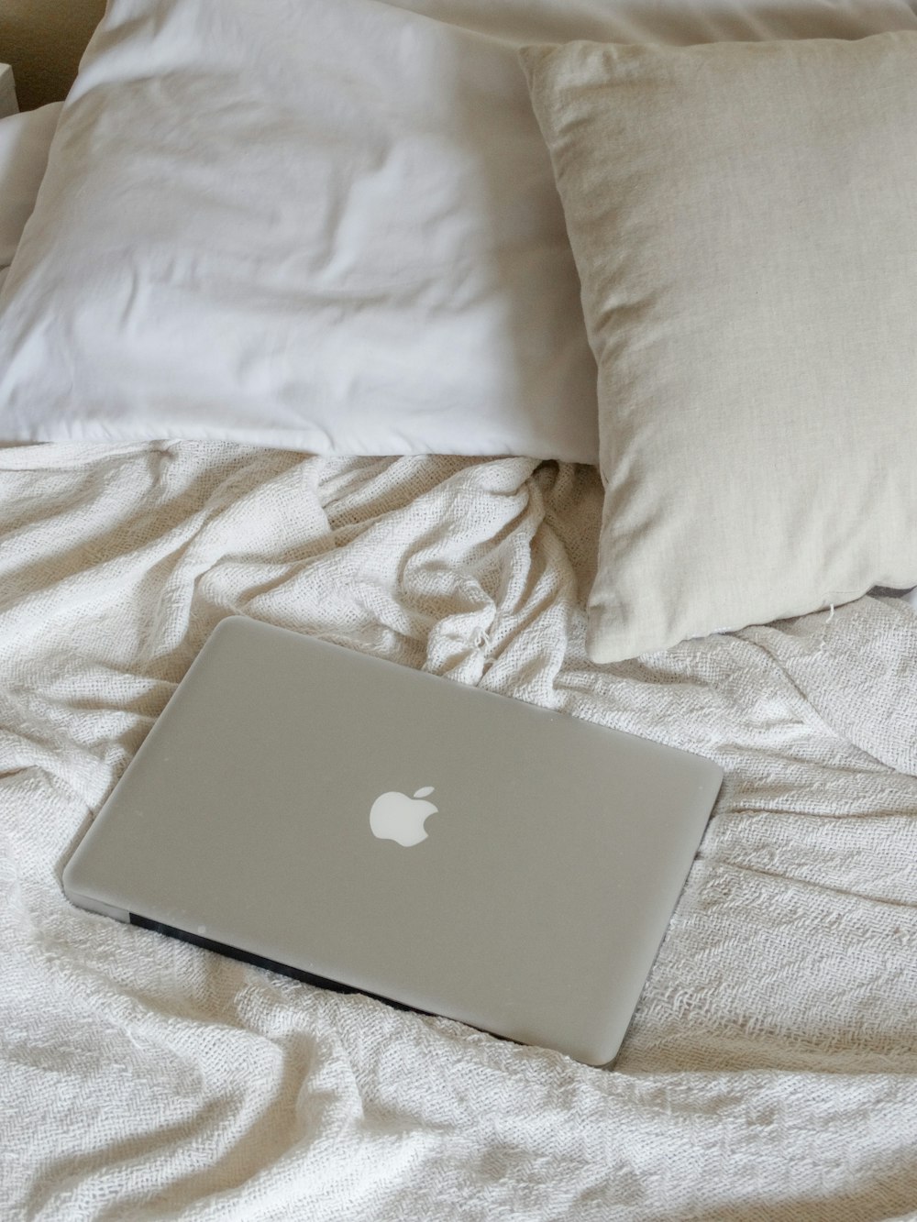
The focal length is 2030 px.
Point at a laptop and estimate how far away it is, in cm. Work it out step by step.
Pixel: (402, 836)
Edge pixels: (123, 777), (675, 899)
Apparent span = √((675 - 123)² + (899 - 777)²) = 565 px
Real span ≈ 31.5 cm
Depth = focal length × real span / apparent span = 2030 × 31.5 / 565 = 113.2 cm
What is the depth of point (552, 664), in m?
1.212
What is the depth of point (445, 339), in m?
1.297
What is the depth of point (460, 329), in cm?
130.0
